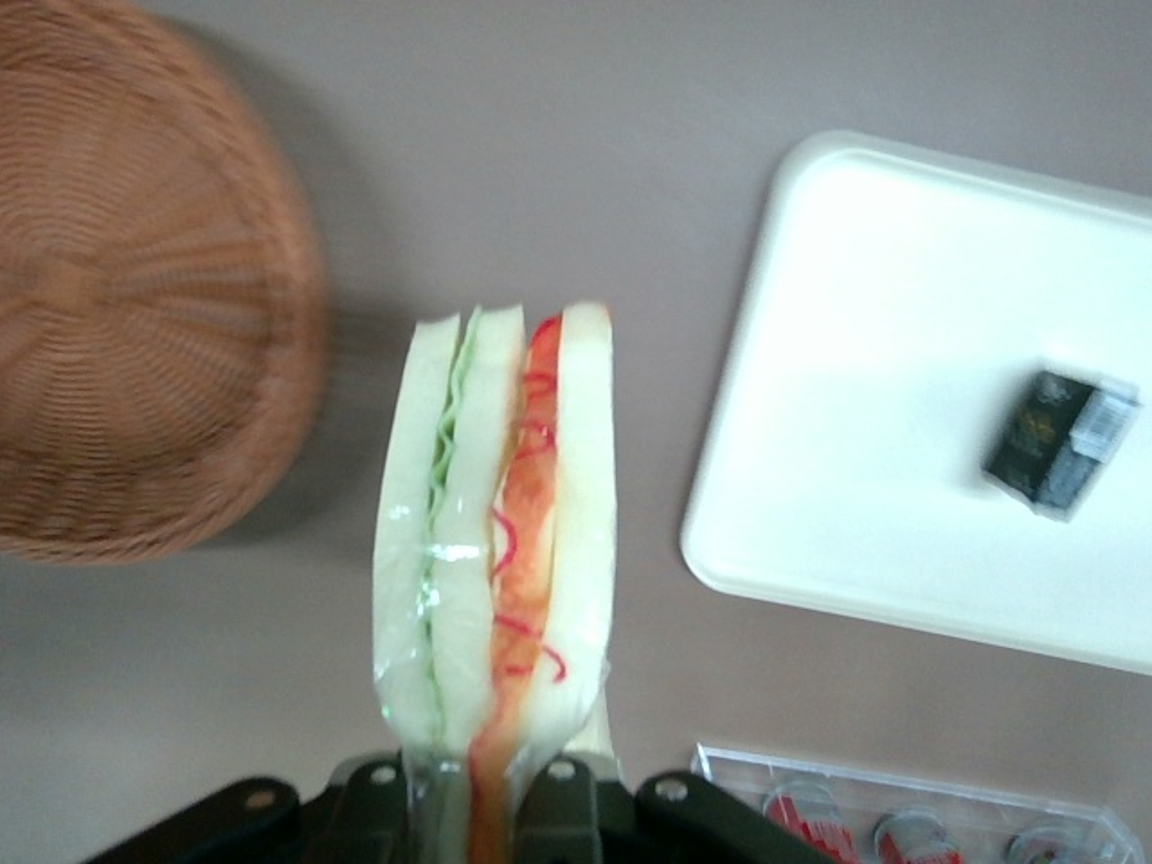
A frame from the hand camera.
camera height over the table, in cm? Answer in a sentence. It's 39.9 cm up.
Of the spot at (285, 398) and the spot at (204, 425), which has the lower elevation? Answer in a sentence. It's the spot at (204, 425).
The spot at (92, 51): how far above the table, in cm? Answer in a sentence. Its height is 3.3 cm.
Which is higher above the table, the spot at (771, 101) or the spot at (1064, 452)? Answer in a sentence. It's the spot at (1064, 452).
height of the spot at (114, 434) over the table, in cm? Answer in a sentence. Its height is 1.5 cm.
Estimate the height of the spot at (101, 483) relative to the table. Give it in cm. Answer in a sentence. Its height is 2.0 cm.
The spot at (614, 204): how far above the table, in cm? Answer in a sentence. Its height is 0.0 cm.
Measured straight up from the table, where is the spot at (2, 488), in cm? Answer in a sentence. Its height is 3.1 cm.
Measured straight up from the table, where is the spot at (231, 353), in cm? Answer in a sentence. Its height is 1.7 cm.
